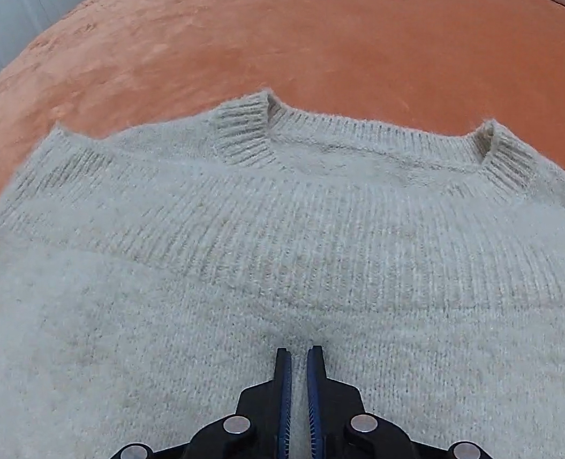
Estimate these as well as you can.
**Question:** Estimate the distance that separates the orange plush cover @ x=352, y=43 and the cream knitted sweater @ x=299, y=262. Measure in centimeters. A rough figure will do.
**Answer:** 23

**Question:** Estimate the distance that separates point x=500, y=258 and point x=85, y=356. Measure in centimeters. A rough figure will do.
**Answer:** 18

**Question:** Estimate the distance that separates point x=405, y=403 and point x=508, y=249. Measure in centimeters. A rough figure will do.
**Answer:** 9

